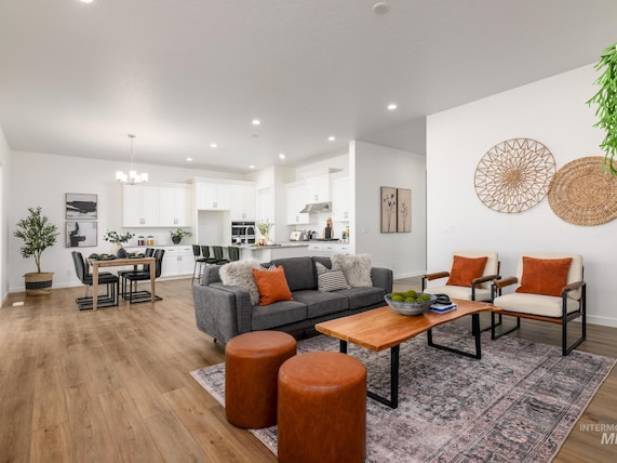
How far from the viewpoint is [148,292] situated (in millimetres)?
6613

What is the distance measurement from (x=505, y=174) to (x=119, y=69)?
4.97 m

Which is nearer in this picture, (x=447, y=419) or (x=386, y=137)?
(x=447, y=419)

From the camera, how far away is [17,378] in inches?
111

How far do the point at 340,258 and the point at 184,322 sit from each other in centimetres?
221

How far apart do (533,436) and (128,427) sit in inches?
94.7

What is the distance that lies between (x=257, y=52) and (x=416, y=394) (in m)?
3.46

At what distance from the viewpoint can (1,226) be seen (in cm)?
572

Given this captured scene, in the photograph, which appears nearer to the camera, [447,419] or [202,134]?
[447,419]

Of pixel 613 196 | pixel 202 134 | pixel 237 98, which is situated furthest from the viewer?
pixel 202 134

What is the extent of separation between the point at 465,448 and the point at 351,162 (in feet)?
18.5

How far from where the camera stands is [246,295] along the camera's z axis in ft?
10.2

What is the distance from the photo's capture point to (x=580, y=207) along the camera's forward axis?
3972 millimetres

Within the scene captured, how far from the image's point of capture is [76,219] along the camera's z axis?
770 centimetres

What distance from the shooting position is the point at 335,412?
1619mm

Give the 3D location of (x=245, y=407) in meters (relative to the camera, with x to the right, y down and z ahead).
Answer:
(-0.38, 1.07, 2.07)

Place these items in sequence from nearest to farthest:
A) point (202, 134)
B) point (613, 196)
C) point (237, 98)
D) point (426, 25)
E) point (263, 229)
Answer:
1. point (426, 25)
2. point (613, 196)
3. point (237, 98)
4. point (202, 134)
5. point (263, 229)

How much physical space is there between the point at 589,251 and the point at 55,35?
603cm

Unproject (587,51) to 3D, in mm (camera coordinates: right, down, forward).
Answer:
(2950, -1904, 3559)

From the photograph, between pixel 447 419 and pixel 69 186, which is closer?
pixel 447 419

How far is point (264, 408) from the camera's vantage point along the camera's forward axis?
2.07 m

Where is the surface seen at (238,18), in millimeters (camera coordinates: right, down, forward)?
(-612, -1852, 2968)

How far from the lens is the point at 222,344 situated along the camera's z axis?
11.7 ft
